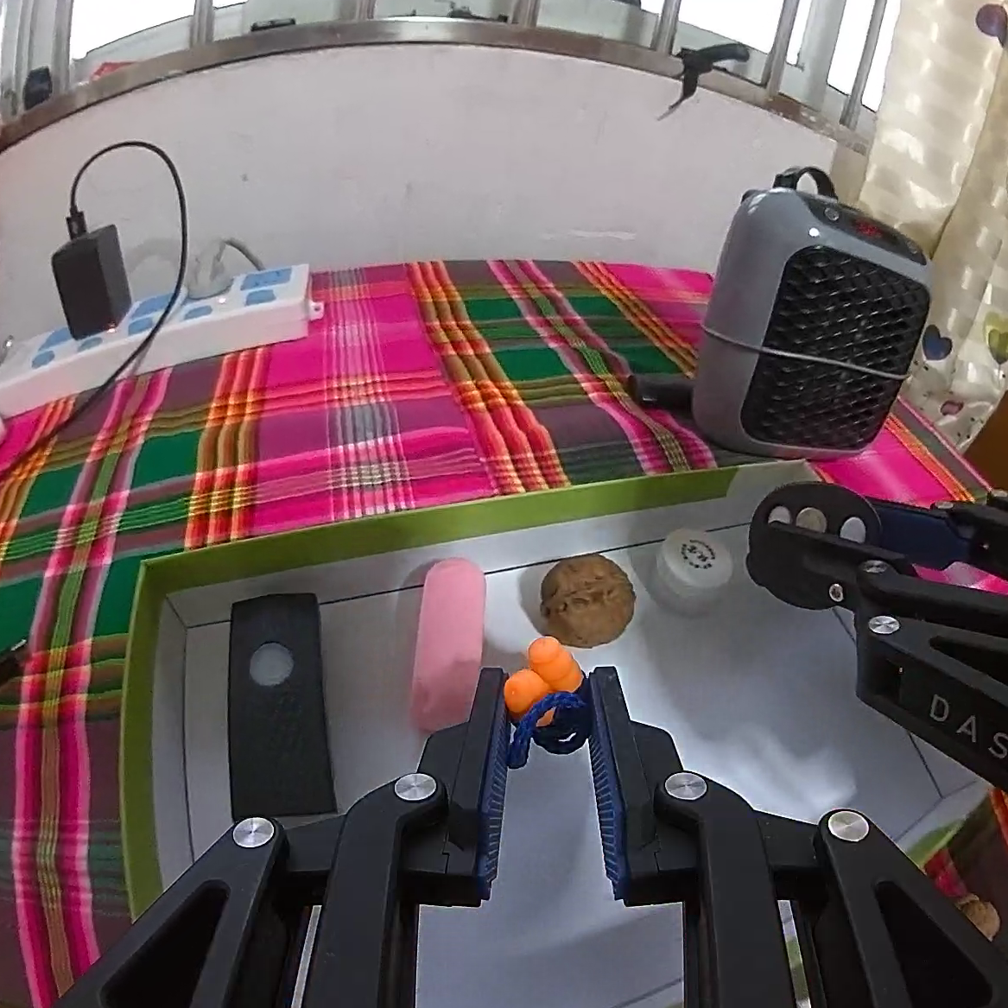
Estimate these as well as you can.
Query: Seen from the camera, is the motion left or right when the hand shifts sideways from where the white power strip is to where the white cap @ (693,574) is?
Result: right
Query: Would the white power strip mostly fit inside a crop of the image's right half?
Result: no
Query: A graduated filter darkens the photo progressively toward its top edge. Which of the white power strip or the white cap @ (693,574) gets darkened more?
Result: the white power strip
Query: Which side of centre, right or left, is the only one the white cap @ (693,574) is present in?
Result: right
Query: Trimming the image from the top edge downward, which of the white power strip or the walnut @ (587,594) stays visible longer?
Result: the walnut
Query: If the two objects were actually the same size, which would look bigger in the image, the white cap @ (693,574) or the white power strip?
Result: the white cap
